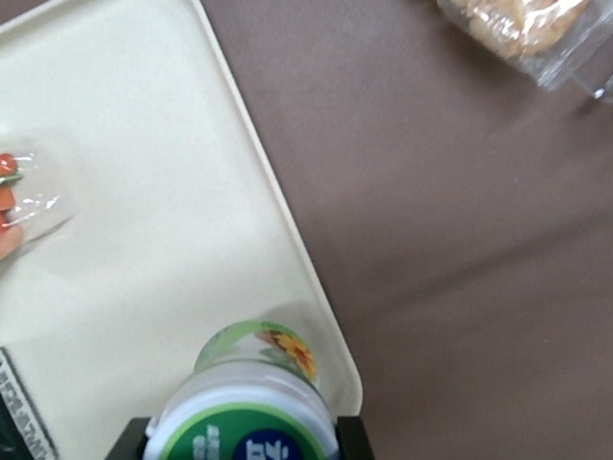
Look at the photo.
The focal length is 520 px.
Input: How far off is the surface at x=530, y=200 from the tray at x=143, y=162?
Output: 20.2 cm
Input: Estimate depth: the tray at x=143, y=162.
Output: 27.2 cm
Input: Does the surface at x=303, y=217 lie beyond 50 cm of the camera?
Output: no
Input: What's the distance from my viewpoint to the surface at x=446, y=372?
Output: 28.7 cm
